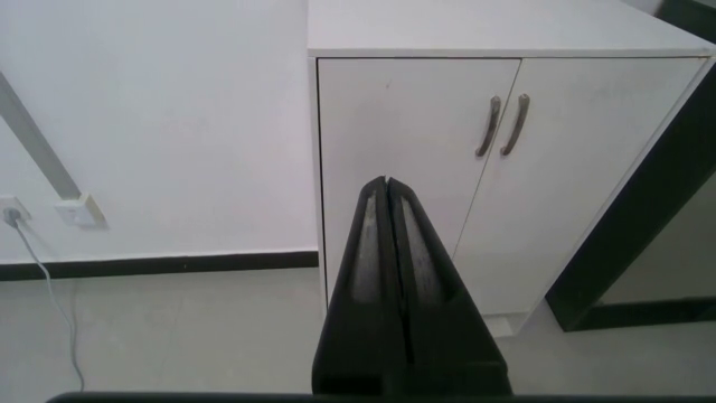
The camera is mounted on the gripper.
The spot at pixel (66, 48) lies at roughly 65.8 cm from the camera.
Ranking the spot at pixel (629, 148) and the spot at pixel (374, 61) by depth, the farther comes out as the spot at pixel (629, 148).
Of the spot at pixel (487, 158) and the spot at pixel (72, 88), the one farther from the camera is the spot at pixel (72, 88).
